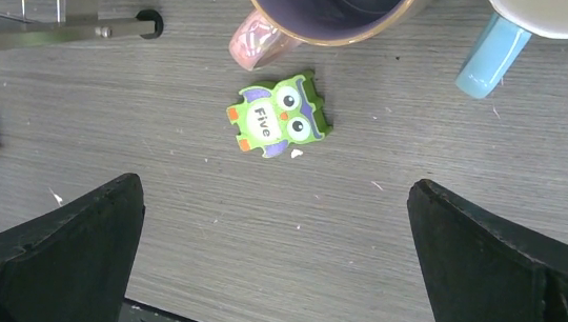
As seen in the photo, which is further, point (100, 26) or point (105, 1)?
point (105, 1)

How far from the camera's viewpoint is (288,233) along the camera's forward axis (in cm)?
37.9

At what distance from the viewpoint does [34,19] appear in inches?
16.10

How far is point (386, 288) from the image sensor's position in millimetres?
362

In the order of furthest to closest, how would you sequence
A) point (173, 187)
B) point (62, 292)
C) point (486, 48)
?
point (173, 187) > point (486, 48) > point (62, 292)

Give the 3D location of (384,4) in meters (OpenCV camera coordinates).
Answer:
(0.064, -0.100, 0.284)

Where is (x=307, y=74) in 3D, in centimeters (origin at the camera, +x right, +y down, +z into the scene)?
(1.7, -6.1, 31.8)

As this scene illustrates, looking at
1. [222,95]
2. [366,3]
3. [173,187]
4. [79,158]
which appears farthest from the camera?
[79,158]

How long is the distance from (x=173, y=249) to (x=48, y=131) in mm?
173

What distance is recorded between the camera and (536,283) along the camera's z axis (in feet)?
0.255

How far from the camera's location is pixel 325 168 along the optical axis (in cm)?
34.6

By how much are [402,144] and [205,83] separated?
16.0 centimetres

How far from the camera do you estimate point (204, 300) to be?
443 millimetres

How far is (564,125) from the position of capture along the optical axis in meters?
0.274

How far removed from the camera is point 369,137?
324mm

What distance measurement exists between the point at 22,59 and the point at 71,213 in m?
0.397

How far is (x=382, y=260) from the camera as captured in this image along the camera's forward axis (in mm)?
354

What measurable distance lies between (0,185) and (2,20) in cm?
19.0

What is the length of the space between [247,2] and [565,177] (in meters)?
0.241

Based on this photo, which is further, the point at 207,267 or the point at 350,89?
the point at 207,267

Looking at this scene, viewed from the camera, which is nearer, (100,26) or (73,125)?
(100,26)

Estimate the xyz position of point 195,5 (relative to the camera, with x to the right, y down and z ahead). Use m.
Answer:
(-0.068, -0.119, 0.341)

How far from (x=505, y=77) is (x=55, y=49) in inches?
14.83
